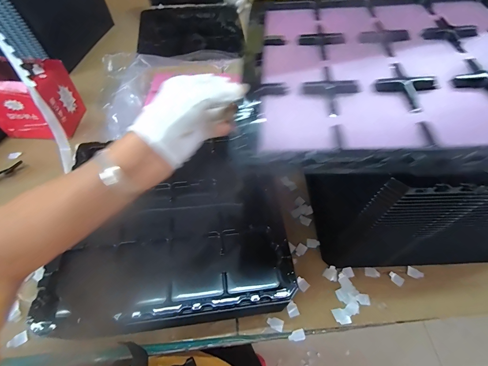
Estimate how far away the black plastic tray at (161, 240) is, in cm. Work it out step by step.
Edge pixels: (27, 318), (297, 277)
True size ≈ 45.3 cm
Size in the image = √((297 - 27)² + (318 - 277)²) = 273 px
Focal length ≈ 260 px
Distance from the camera = focal length · true size / size in the image = 260 · 45.3 / 273 = 43.1 cm
